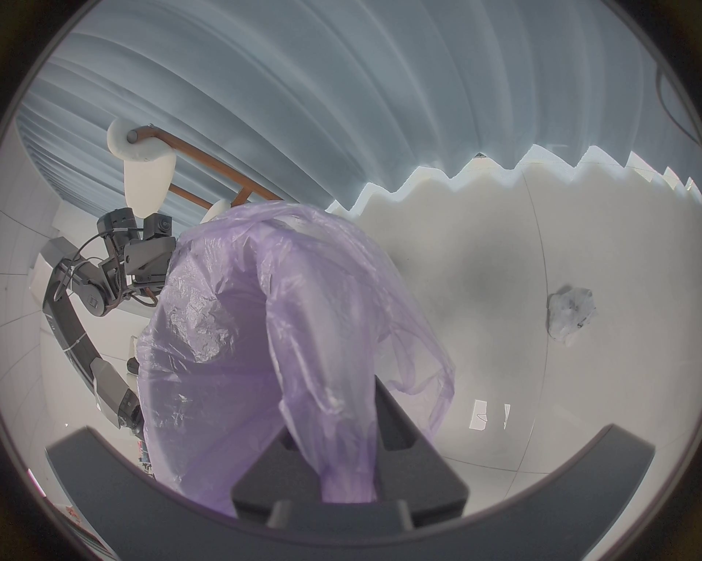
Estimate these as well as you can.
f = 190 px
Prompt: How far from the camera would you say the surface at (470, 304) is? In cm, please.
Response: About 38.9 cm.

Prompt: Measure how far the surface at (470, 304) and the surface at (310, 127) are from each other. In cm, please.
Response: About 65.4 cm.

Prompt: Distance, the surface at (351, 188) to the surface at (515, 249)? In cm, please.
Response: About 56.4 cm.

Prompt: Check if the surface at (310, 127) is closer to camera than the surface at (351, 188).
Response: Yes.

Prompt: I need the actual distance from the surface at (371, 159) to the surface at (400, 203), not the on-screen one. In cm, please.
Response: About 17.3 cm.

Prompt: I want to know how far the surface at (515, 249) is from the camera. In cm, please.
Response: About 34.8 cm.

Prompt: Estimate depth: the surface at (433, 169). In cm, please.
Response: About 54.1 cm.

